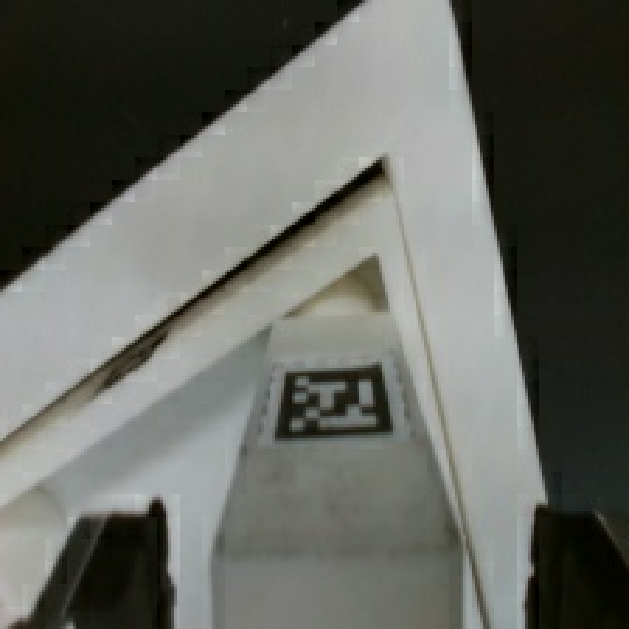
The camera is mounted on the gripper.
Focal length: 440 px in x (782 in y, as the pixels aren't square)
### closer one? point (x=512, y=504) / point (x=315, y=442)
point (x=315, y=442)

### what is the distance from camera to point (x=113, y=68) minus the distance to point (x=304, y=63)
0.028 meters

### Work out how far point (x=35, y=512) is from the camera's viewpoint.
0.145 meters

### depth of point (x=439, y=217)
0.109 meters

